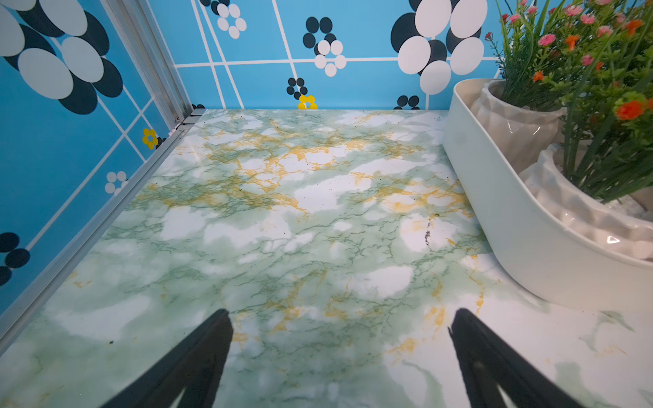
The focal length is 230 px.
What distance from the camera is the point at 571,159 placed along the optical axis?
16.9cm

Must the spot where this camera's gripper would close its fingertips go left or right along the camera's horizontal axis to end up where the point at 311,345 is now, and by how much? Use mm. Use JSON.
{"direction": "left", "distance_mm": 18}

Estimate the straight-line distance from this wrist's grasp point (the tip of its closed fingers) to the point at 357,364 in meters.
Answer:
0.085

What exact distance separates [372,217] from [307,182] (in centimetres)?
8.7

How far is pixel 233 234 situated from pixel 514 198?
0.243m

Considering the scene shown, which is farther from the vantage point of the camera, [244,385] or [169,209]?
[169,209]

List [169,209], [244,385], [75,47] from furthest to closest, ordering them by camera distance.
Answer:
[75,47]
[169,209]
[244,385]

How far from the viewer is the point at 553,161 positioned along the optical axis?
0.169 meters

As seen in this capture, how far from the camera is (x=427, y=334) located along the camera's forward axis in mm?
168

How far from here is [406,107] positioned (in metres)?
0.444

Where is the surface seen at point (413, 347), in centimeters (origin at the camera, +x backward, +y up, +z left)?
(-16.1, -10.3, -5.4)

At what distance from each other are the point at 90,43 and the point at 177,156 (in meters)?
0.163

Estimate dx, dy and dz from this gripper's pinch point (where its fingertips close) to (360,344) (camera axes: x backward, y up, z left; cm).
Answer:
(-6.7, -5.1, -1.7)

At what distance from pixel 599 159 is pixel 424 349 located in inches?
6.58

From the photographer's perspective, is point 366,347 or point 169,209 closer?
point 366,347

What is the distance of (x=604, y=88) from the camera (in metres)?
0.154

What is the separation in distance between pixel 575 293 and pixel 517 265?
0.118 ft

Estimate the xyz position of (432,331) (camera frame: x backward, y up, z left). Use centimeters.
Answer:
(-16.9, -9.7, -7.0)

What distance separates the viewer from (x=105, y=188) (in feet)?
1.001

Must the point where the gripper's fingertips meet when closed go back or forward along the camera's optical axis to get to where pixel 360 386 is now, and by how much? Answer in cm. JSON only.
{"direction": "forward", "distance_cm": 5.2}

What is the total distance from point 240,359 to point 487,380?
0.485ft

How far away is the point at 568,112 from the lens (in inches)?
6.33

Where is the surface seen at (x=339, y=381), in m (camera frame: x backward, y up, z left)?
(-0.148, -0.116, -0.002)

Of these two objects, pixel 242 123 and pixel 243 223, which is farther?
pixel 242 123

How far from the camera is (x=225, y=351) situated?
0.094 m

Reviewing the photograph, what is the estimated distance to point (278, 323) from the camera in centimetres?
17.1

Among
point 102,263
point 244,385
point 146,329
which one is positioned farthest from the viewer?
point 102,263
